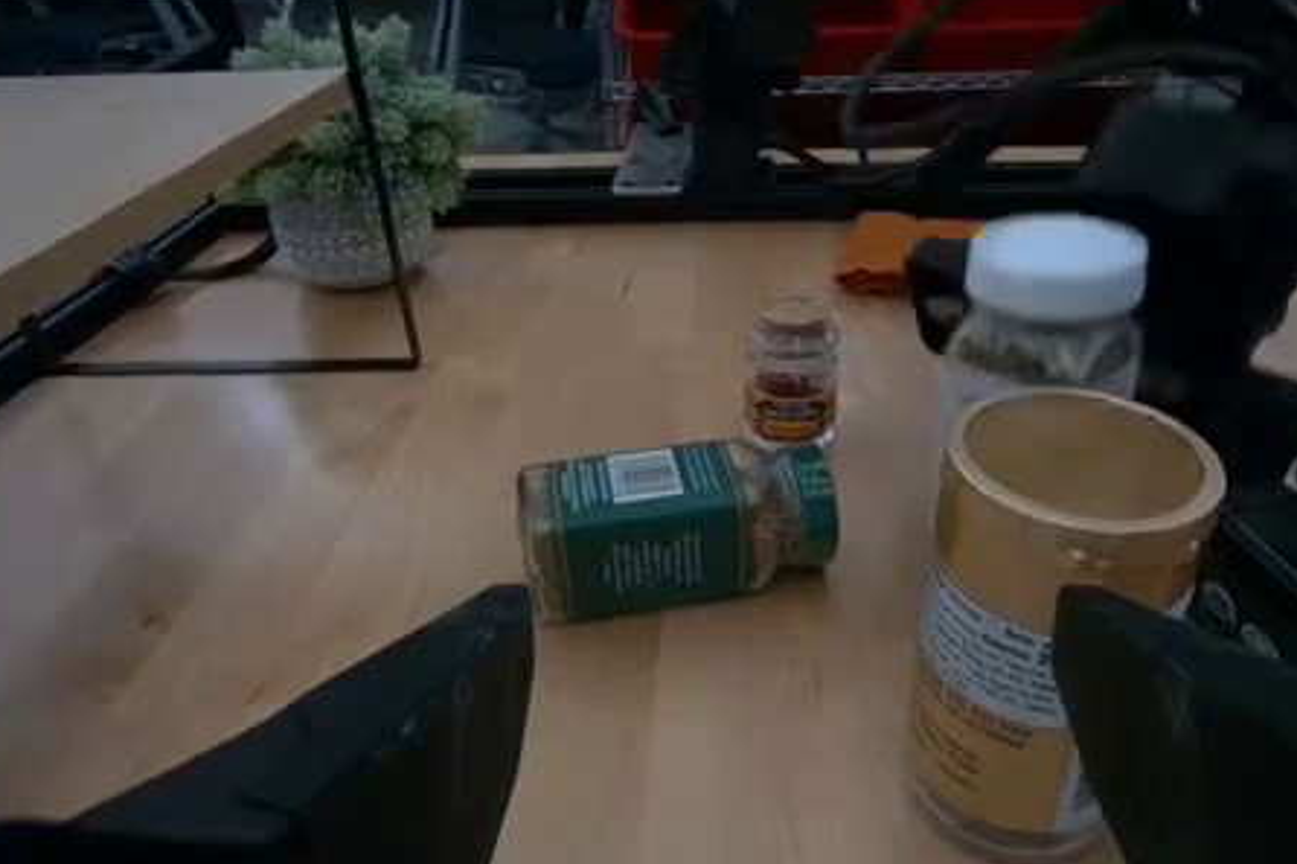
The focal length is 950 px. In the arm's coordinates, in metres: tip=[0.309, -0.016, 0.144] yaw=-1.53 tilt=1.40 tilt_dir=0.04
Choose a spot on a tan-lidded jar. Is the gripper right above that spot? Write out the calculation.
Tan-lidded jar: pixel (1077, 478)
Spot straight below the gripper: below the picture
Offset right in the picture ≈ 0.077 m
Offset up in the picture ≈ 0.109 m
Picture right, in the arm's axes = (cos(yaw), sin(yaw)) = (cos(-1.53), sin(-1.53)) = (0.041, -0.999)
Picture up, in the arm's axes = (-sin(yaw), cos(yaw)) = (0.999, 0.041)
Move = offset right × picture right + offset up × picture up = 0.077 × (0.041, -0.999) + 0.109 × (0.999, 0.041) = (0.112, -0.072) m
New position = tip + move = (0.309, -0.016) + (0.112, -0.072) = (0.421, -0.088) m
Length of the move = √(0.112² + (-0.072)²) = 0.133 m
Lined up (within 0.02 m)? 0.133 ≥ 0.02, so no
